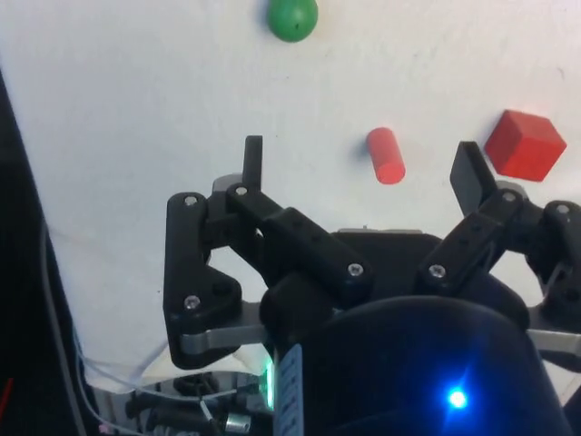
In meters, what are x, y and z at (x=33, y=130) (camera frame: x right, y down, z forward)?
(-0.264, -0.099, 0.567)

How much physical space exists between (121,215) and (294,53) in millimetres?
281

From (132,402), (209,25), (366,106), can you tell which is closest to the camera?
(209,25)

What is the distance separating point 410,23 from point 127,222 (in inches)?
14.96

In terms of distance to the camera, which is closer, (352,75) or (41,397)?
(352,75)

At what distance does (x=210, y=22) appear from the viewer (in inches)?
19.57

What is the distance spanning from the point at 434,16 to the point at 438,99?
3.32 inches

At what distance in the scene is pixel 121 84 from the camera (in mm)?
535

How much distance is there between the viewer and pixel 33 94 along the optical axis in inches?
21.27

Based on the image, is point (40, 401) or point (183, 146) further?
point (40, 401)

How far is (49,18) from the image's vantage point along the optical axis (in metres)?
0.492

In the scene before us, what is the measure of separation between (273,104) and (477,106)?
0.205m

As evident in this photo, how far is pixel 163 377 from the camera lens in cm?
86.5

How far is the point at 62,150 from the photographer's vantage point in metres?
0.584

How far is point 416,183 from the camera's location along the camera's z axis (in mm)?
623

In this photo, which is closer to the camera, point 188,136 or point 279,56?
point 279,56

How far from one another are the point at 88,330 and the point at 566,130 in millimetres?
657

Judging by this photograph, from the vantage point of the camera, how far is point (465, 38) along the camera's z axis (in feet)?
1.682

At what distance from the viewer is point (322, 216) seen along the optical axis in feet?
2.143

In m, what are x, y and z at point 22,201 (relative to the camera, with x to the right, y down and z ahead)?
(-0.305, -0.030, 0.630)

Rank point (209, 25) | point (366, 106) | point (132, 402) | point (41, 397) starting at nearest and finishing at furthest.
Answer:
point (209, 25), point (366, 106), point (132, 402), point (41, 397)

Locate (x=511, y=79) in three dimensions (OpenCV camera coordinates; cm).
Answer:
(21.3, -14.4, 54.1)

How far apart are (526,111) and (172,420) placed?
70.3cm
